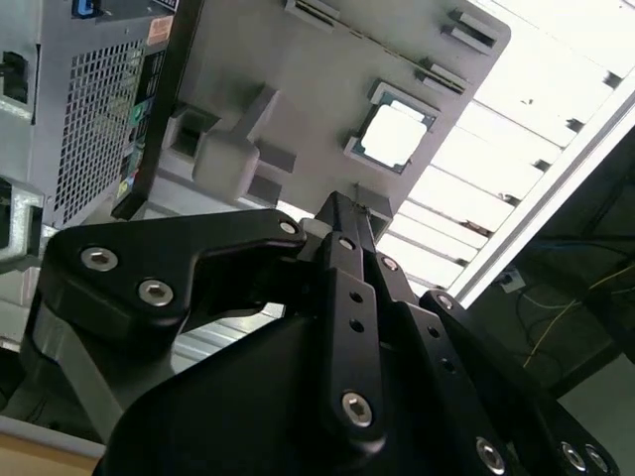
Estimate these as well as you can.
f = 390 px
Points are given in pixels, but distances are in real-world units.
Query: How far apart, point to point, are the spot at pixel [454, 443] and the spot at pixel [194, 115]?
Result: Around 31.4 cm, point to point.
Query: Is the spot at pixel [615, 173] nearer than 200 cm to the camera or not? Write 1 for yes and 0 for no.
Result: 1
Query: Can you tell how far the spot at pixel [461, 62] is from the camera?
Result: Looks like 29.9 cm.
Query: Between the spot at pixel [245, 131] and the spot at pixel [194, 115], how much farther out is the latter?
Result: That's about 10.0 cm.
Query: Which lies at a shorter distance from the camera: the spot at pixel [454, 443] or the spot at pixel [102, 124]?
Result: the spot at pixel [454, 443]
Query: depth from camera for the spot at pixel [561, 376]
Result: I'd estimate 164.0 cm.
